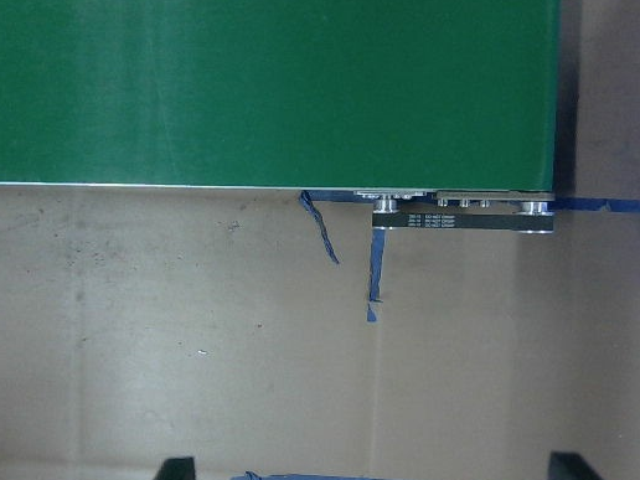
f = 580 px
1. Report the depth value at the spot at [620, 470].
46.4 cm
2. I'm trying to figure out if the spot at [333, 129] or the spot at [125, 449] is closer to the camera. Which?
the spot at [333, 129]
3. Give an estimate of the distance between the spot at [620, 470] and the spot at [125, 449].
41.3 cm
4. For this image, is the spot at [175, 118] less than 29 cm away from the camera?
no
